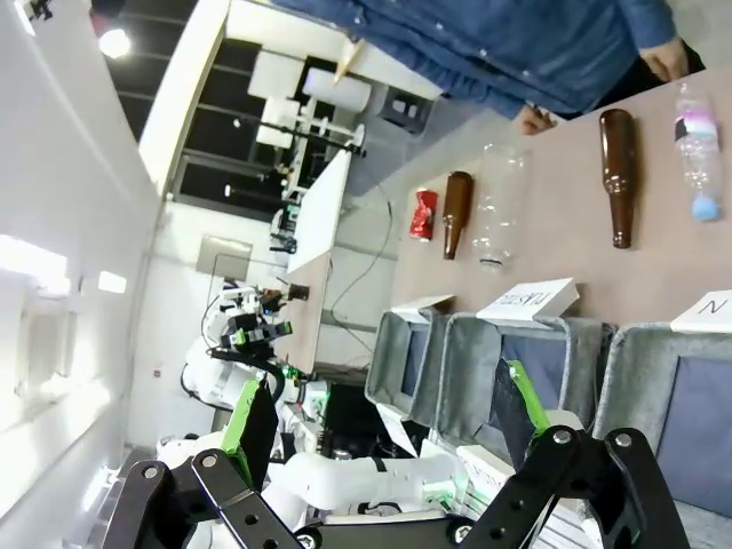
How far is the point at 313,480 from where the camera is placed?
28.05 inches

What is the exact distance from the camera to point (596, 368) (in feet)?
1.390

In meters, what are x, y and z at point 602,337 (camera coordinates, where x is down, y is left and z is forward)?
(0.060, -0.284, 0.428)

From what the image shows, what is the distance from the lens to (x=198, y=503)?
0.094 metres

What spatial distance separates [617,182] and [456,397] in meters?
0.437

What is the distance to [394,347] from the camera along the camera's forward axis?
0.937 metres

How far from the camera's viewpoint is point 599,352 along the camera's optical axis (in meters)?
0.425

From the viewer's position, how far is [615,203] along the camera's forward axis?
1.403 ft

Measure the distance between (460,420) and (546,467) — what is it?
0.649 meters

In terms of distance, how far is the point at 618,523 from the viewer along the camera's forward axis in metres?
0.075

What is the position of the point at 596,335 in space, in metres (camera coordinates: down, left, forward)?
(0.057, -0.274, 0.425)

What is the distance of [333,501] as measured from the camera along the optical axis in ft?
2.324

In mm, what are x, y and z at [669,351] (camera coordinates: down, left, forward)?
(67, -317, 338)

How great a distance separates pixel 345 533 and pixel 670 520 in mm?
74

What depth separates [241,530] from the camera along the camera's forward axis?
7.6cm
